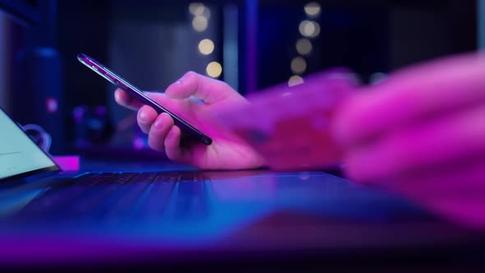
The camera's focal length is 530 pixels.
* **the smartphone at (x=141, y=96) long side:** 142mm
